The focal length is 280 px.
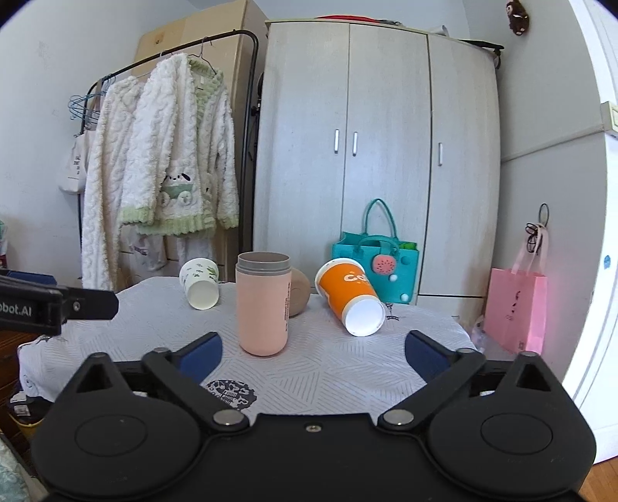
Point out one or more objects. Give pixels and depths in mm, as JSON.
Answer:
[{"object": "cover", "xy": [299, 293], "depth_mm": 425}, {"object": "orange cup", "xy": [350, 295], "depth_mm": 390}, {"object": "teal bag", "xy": [376, 270], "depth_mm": 927}, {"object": "pink paper bag", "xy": [516, 309], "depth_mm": 773}]

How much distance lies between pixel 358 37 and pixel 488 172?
81.4 centimetres

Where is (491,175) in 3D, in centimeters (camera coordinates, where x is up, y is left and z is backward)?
(40.9, -78.5, -102.5)

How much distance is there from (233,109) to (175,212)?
1.965 feet

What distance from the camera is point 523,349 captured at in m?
0.69

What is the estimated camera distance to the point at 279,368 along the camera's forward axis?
0.977 ft

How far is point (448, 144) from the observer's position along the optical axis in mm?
1013

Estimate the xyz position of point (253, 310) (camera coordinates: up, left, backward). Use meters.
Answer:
(-0.044, 0.061, -0.299)

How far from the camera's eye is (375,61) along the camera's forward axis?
37.37 inches

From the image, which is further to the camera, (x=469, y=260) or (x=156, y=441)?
(x=469, y=260)

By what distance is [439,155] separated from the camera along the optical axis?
40.42 inches

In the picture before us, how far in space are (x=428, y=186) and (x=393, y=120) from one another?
12.01 inches

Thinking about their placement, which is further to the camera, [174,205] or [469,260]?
[469,260]

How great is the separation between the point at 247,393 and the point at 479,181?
3.972ft

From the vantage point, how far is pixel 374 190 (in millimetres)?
1080

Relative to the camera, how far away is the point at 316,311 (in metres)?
0.46

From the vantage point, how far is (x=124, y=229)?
1.26 m

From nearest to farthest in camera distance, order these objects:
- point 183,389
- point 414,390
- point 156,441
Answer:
point 156,441 → point 183,389 → point 414,390
